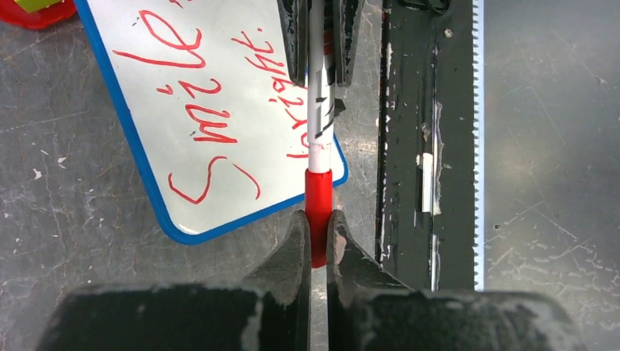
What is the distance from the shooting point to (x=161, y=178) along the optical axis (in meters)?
0.212

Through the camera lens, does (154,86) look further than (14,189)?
No

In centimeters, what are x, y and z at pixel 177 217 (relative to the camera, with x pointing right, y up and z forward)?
(-8.0, -2.5, 21.1)

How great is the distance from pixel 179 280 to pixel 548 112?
0.488 metres

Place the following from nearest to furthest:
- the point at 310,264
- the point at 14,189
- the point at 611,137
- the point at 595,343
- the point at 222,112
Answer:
the point at 310,264, the point at 222,112, the point at 14,189, the point at 595,343, the point at 611,137

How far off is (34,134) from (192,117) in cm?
22.3

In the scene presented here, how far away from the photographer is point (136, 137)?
0.689 feet

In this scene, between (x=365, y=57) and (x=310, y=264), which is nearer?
(x=310, y=264)

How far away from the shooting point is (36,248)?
34.2 cm

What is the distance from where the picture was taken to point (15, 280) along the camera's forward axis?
0.337 meters

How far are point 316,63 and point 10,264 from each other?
0.383 meters

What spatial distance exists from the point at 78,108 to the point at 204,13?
0.181 metres

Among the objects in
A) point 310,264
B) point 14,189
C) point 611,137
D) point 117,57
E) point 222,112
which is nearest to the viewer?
point 310,264

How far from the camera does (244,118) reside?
0.279 m

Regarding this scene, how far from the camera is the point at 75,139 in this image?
1.172ft

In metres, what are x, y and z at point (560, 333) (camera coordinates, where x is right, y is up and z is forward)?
(0.023, -0.014, 0.030)

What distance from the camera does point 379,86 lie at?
40.6 cm

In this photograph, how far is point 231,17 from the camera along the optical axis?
0.307 metres

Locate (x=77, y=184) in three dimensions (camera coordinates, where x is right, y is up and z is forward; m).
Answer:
(-0.233, -0.009, 0.352)

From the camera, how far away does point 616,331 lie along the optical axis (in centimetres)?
40.5

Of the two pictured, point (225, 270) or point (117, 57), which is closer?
point (117, 57)

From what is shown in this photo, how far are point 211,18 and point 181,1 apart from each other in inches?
1.03

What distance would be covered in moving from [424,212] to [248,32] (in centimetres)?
26.9
